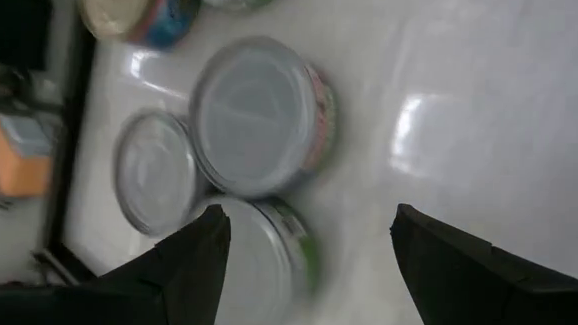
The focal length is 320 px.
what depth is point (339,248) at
About 182 millimeters.
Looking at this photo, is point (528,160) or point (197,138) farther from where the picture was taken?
Point (197,138).
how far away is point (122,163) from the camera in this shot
About 228 millimeters.
